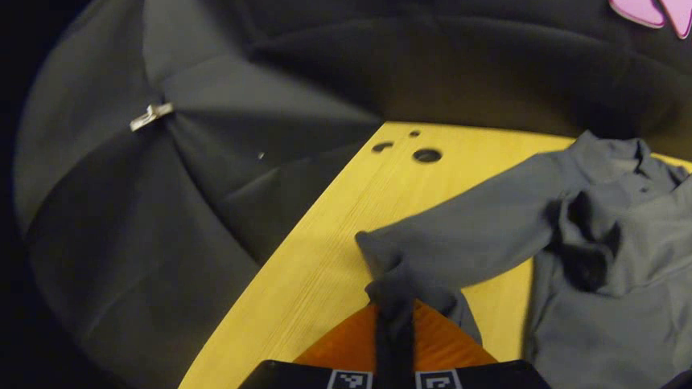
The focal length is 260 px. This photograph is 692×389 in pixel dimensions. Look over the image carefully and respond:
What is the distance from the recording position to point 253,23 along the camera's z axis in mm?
402

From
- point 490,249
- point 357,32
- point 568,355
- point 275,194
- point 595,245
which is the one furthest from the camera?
point 275,194

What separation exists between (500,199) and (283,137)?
1.580 ft

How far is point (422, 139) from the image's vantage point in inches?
19.60

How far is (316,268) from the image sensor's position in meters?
0.320

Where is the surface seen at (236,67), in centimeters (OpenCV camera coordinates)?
(-26.2, -31.5, 48.1)

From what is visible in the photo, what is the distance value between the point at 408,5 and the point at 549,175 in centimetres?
37.0

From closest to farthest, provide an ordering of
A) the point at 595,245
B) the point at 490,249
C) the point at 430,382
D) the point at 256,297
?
the point at 430,382 < the point at 595,245 < the point at 490,249 < the point at 256,297

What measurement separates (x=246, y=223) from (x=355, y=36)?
52.9cm

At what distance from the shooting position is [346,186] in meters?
0.444

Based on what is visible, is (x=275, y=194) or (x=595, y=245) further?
(x=275, y=194)

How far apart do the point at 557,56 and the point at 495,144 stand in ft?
0.760

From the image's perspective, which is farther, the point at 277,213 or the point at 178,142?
the point at 277,213

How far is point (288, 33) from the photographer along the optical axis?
0.407 meters

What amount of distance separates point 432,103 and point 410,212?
0.266 metres

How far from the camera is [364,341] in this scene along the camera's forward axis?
0.100m

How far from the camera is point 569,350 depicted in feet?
0.407

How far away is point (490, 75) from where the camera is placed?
1.104 feet

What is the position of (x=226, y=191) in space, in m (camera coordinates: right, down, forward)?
(-0.291, -0.007, 0.577)

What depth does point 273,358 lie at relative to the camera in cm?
22.2

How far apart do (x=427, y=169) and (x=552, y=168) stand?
212mm

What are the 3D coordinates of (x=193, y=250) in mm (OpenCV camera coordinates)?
(-388, 154, 549)

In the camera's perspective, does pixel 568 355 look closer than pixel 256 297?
Yes
